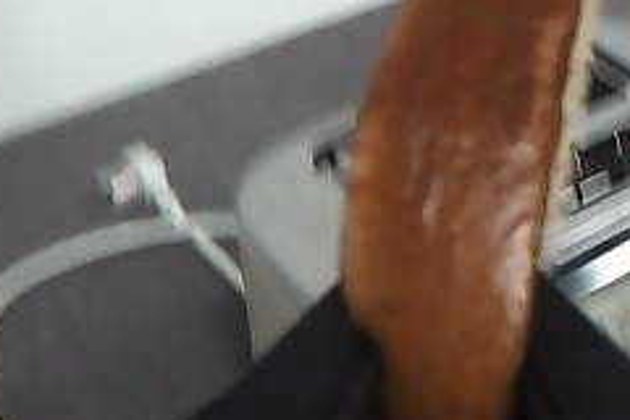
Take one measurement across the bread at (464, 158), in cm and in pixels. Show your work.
Real span ≈ 1.7 cm
Edges: (358, 135), (556, 178)
Span in the image = sqrt((556 - 358)^2 + (178 - 135)^2) = 203 px
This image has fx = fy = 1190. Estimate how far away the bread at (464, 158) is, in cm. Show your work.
Distance from the camera = focal length * real span / span in the image = 1190 * 1.7 / 203 = 10.0 cm
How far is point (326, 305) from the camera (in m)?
0.112
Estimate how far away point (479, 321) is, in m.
0.097
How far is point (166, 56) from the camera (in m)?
0.937
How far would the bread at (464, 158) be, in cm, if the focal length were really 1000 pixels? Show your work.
Distance from the camera = focal length * real span / span in the image = 1000 * 1.7 / 203 = 8.4 cm
